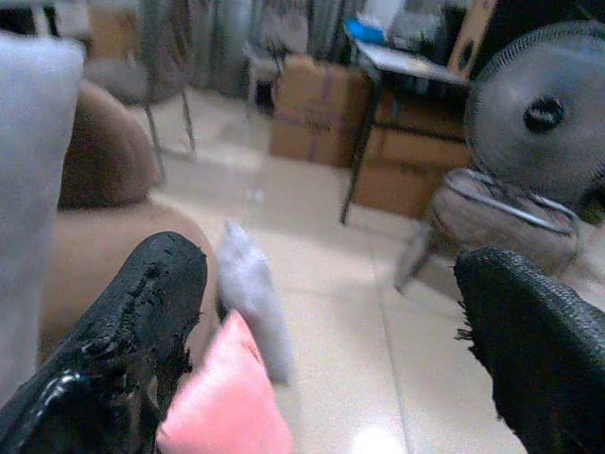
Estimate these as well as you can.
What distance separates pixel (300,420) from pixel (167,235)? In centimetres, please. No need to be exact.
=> The segment joining pixel (300,420) and pixel (167,235) has a length of 95 centimetres.
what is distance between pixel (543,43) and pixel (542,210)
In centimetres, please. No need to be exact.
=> Going straight from pixel (543,43) to pixel (542,210) covers 48 centimetres.
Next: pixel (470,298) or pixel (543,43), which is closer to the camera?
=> Comparing pixel (470,298) with pixel (543,43), the nearer to the camera is pixel (470,298).
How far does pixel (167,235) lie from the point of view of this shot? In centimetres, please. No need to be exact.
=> The depth of pixel (167,235) is 10 centimetres.
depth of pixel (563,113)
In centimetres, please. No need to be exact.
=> The range from the camera to pixel (563,113) is 101 centimetres.
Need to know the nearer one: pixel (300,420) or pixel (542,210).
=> Comparing pixel (300,420) and pixel (542,210), the smaller distance from the camera belongs to pixel (300,420).
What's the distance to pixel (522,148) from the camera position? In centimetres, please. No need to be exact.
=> The estimated depth of pixel (522,148) from the camera is 109 centimetres.
